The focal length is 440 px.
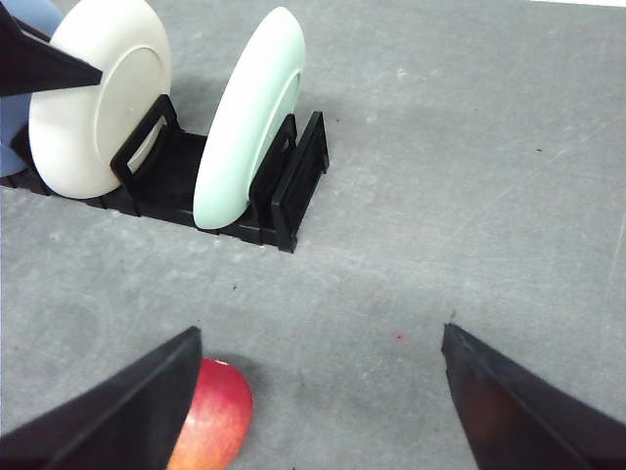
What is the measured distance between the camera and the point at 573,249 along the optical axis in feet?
1.339

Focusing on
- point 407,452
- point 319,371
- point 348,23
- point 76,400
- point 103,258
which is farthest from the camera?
point 348,23

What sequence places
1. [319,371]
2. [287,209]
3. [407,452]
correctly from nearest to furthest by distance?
[407,452], [319,371], [287,209]

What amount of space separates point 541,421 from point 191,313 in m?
0.370

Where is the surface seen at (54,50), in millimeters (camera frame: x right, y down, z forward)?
(-182, -125, 301)

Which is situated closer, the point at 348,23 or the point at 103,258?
the point at 103,258

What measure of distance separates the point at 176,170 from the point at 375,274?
260mm

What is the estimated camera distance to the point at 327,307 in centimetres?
40.1

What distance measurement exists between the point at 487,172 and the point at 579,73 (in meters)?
0.200

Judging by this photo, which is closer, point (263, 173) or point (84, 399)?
point (84, 399)

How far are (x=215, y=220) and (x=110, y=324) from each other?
0.498 ft

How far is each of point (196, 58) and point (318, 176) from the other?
29.9 centimetres

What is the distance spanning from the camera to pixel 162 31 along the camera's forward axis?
17.36 inches

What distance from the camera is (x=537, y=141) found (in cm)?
48.4

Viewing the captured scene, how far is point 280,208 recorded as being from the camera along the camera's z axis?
1.236 feet

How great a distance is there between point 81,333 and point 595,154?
540 mm

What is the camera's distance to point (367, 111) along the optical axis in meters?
0.539

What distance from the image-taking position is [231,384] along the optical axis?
31.4 cm

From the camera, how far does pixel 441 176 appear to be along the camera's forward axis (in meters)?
0.471

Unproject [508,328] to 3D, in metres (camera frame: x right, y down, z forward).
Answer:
(0.157, 0.080, 0.374)

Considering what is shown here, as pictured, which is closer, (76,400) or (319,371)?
(76,400)

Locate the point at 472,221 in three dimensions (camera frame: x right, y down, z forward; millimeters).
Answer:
(149, -12, 436)

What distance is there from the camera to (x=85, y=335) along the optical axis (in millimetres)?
407
